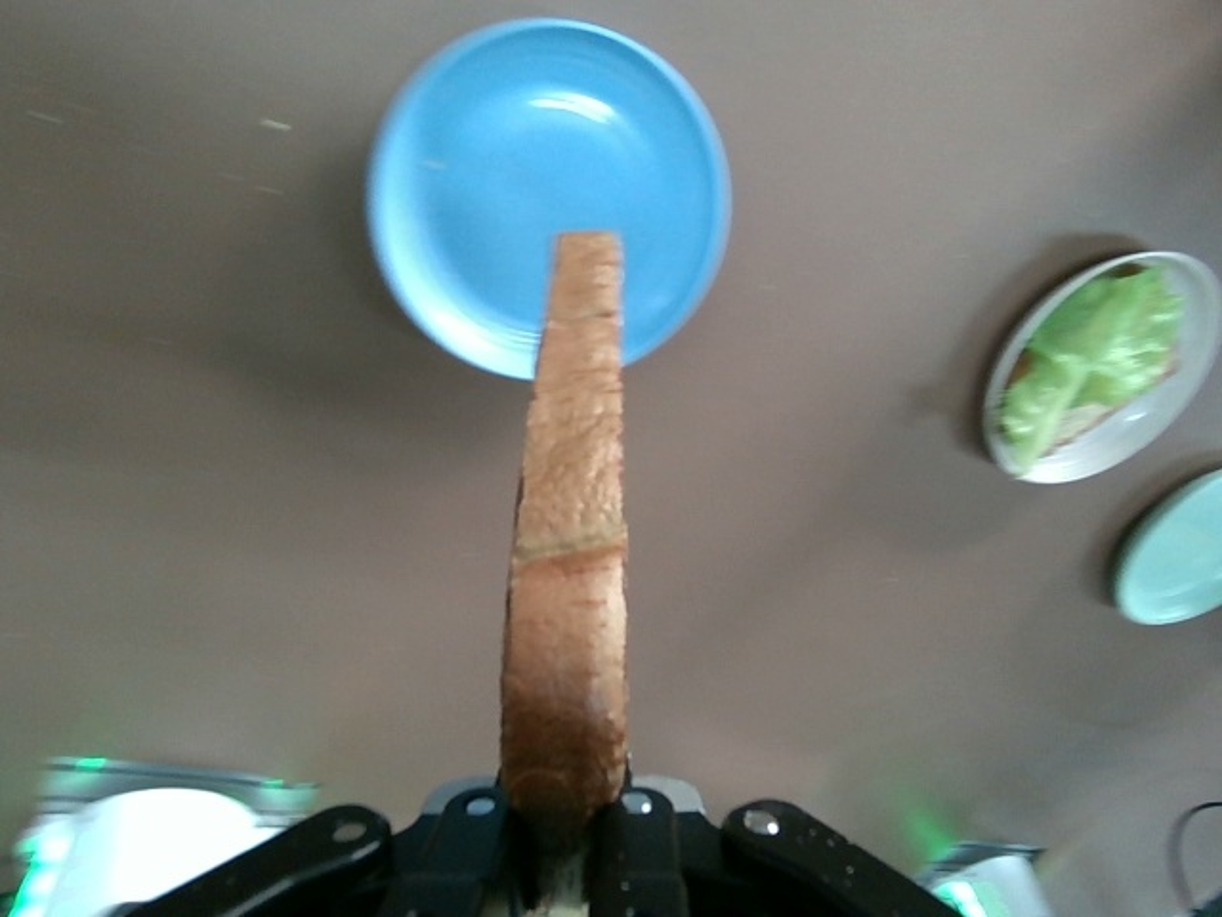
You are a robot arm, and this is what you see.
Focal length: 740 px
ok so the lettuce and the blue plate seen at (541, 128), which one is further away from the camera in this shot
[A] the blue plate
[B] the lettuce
B
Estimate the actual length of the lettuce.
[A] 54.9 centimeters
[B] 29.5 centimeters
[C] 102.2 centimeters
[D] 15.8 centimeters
D
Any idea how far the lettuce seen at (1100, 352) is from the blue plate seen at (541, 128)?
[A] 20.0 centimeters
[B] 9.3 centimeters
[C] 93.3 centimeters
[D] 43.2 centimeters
D
